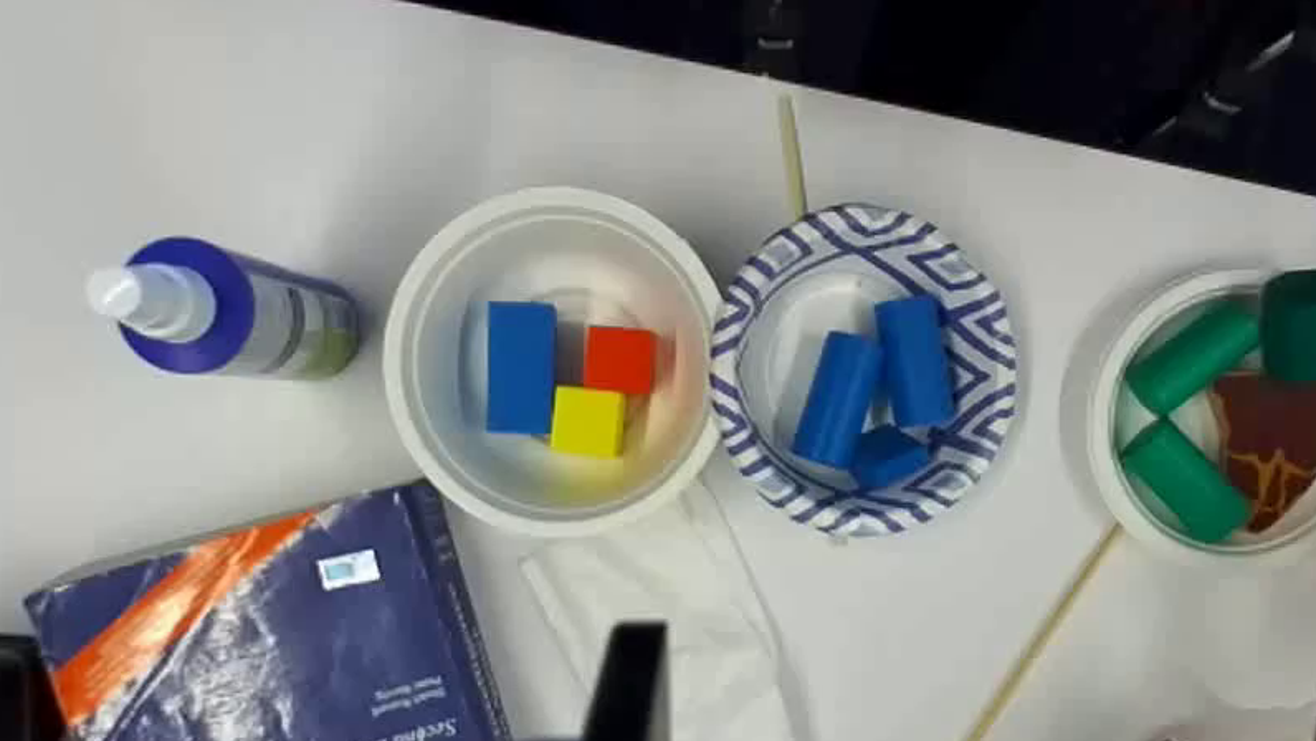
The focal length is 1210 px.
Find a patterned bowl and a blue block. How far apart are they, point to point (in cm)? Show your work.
Patterned bowl: at (862, 255), depth ~ 58.5 cm
Blue block: at (516, 321), depth ~ 56.9 cm
Offset across the image ~ 16.7 cm
Depth offset = 58.5 - 56.9 = 1.6 cm
Distance = sqrt(offset across the image**2 + depth offset**2) = sqrt(16.7**2 + 1.6**2) = 16.8 cm
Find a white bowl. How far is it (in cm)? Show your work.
Position in the image: (553, 247)
Opposite edges: (550, 189), (550, 535)
Span in pixels = 535 - 189 = 346 px
Physical span ~ 15.5 cm
Distance = focal length * physical span / span in pixels = 1210 * 15.5 / 346 = 54.2 cm
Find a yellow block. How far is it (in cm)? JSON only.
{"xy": [591, 407], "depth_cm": 56.8}
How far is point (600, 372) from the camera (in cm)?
57.0
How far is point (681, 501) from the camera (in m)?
0.598
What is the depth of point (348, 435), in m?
0.603
